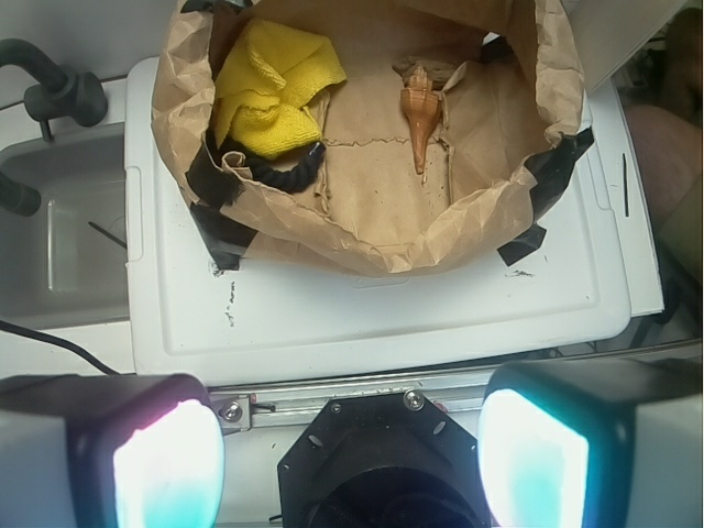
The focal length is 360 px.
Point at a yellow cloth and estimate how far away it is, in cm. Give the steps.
Location: (271, 81)
Endpoints: (258, 157), (294, 29)
Apparent span = √((294 - 258)² + (157 - 29)²) = 133 px
Physical span ≈ 10.4 cm
Depth = focal length × physical span / apparent span = 360 × 10.4 / 133 = 28.2 cm
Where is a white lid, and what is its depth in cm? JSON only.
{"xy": [384, 318], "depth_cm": 29.5}
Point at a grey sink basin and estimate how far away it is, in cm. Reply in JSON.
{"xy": [59, 237], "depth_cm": 39.8}
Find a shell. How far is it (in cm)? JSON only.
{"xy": [421, 109], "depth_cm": 28.7}
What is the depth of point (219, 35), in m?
0.218
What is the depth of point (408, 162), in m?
0.306
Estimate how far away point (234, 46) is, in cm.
24.7
